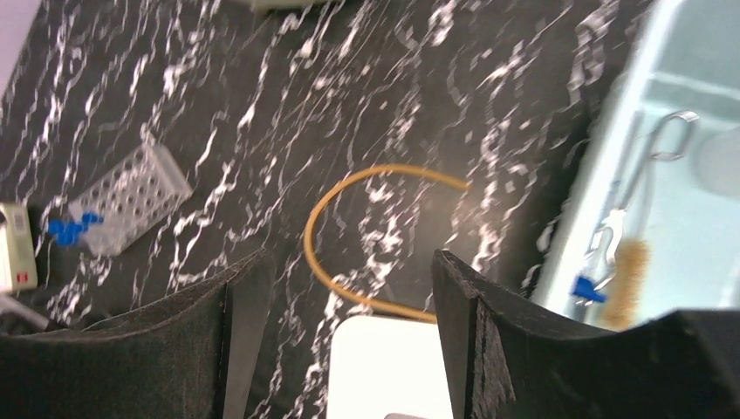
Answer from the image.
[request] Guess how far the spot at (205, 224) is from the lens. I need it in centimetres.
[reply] 46.7 cm
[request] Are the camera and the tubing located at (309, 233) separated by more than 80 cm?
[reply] No
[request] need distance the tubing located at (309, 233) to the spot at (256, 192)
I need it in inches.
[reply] 3.3 in
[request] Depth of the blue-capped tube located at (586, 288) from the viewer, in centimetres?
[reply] 35.9 cm
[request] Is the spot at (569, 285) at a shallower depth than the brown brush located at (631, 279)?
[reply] Yes
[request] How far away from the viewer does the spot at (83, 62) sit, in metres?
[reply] 0.521 m
